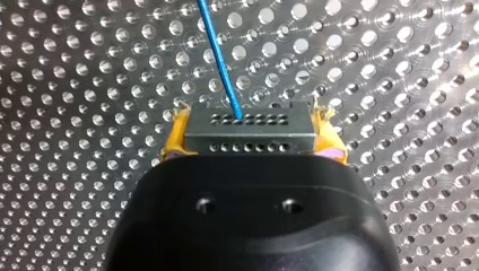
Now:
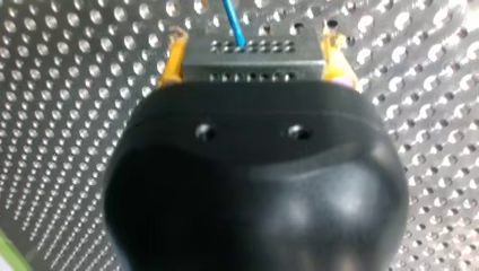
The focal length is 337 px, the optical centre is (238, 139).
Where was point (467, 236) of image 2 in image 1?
out of view
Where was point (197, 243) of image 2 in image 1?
out of view
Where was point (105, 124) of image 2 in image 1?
[104, 177]
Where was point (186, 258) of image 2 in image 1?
out of view
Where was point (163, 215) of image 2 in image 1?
out of view
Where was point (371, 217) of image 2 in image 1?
out of view
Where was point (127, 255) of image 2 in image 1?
on the gripper
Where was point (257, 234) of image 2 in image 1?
out of view
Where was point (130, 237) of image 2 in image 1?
on the gripper
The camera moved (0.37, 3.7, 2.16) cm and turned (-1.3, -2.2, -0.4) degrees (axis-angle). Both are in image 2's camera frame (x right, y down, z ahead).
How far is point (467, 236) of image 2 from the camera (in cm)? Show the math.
Match in image 1: out of view, so can't triangulate
Estimated depth ≈ 23.9 cm
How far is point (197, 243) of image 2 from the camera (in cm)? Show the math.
Match in image 1: out of view, so can't triangulate
Estimated depth ≈ 6.8 cm
